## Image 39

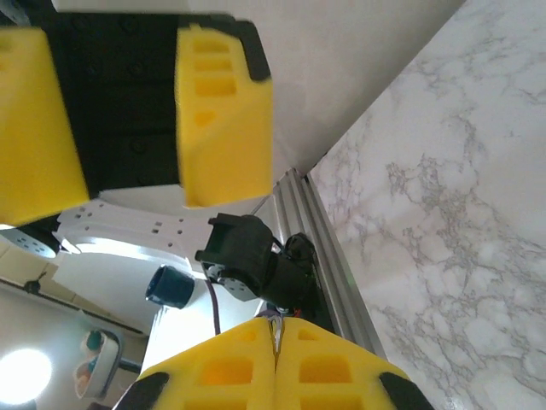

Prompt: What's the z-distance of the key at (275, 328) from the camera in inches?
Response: Approximately 3.3 inches.

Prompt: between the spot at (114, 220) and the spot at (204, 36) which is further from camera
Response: The spot at (114, 220).

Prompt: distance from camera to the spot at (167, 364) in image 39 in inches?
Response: Approximately 2.6 inches.

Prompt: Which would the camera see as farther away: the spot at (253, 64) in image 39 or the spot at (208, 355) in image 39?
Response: The spot at (253, 64) in image 39.

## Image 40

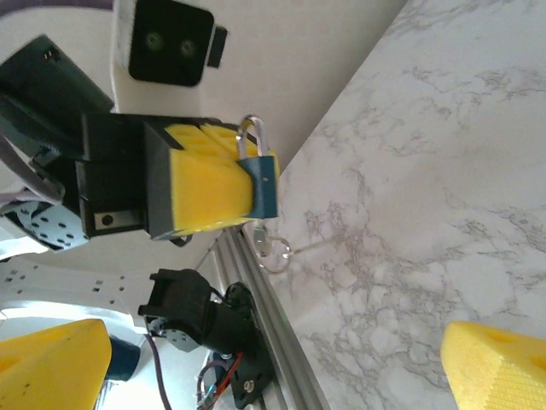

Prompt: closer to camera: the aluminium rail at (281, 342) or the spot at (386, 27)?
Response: The aluminium rail at (281, 342).

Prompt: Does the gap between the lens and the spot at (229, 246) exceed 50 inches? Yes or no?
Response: No.

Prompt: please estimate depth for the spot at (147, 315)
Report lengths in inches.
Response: Approximately 15.5 inches.

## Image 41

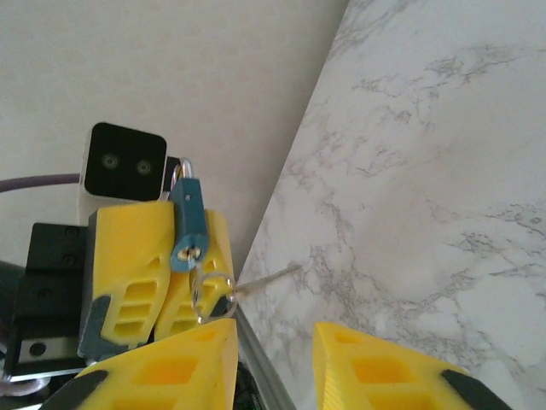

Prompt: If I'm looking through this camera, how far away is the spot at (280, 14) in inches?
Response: Approximately 25.1 inches.

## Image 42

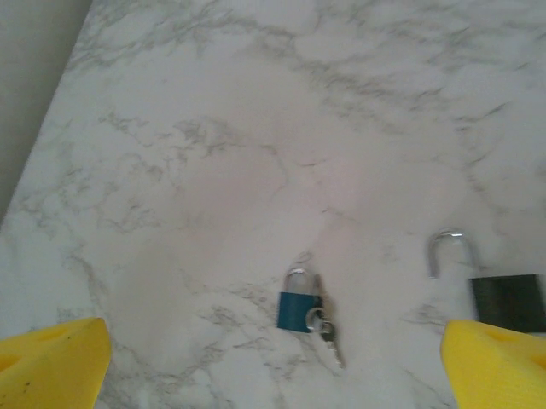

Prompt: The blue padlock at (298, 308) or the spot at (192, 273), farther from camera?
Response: The spot at (192, 273).

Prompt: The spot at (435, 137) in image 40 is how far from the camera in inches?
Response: Approximately 15.3 inches.

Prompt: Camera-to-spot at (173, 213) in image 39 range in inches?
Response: Approximately 29.5 inches.

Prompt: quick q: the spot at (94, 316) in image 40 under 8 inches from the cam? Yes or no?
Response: No.

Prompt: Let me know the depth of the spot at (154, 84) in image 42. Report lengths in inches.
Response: Approximately 15.1 inches.

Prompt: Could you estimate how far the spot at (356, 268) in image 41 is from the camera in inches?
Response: Approximately 13.0 inches.

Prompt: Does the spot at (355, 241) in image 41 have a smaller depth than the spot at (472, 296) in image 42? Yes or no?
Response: No.

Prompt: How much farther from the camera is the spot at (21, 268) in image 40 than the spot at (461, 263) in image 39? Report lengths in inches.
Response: 4.7 inches.

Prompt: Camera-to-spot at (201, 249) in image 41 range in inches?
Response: Approximately 4.4 inches.

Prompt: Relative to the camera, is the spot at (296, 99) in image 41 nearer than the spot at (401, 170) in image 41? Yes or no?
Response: No.

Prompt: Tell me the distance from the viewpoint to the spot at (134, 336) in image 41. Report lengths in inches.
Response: Approximately 5.1 inches.

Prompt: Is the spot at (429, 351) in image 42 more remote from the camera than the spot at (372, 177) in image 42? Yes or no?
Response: No.

